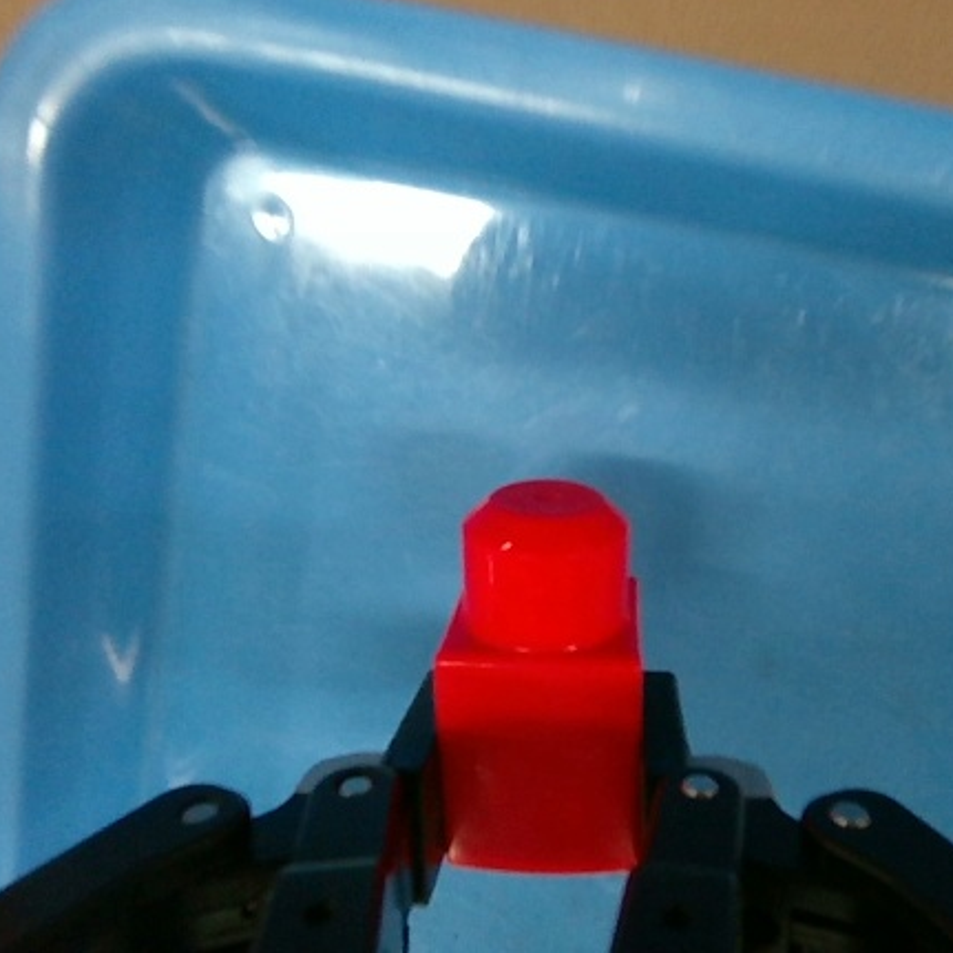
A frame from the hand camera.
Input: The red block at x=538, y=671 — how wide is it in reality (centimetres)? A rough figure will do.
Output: My estimate is 3 centimetres.
